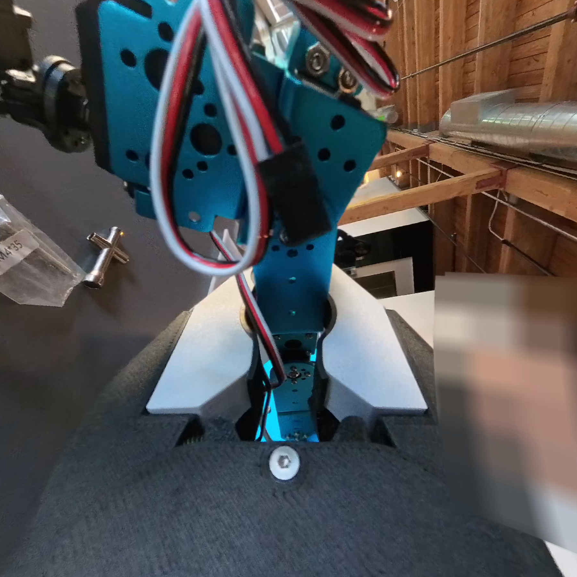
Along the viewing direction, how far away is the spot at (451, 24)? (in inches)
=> Estimated at 143.5 inches.
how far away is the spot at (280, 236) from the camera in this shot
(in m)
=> Its depth is about 0.075 metres.
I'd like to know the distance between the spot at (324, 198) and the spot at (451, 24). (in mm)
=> Roughly 5778 millimetres.
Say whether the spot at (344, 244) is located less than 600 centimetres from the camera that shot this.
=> yes
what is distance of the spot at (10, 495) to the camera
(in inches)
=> Approximately 4.5 inches.
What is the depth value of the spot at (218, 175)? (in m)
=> It's 0.068 metres away.
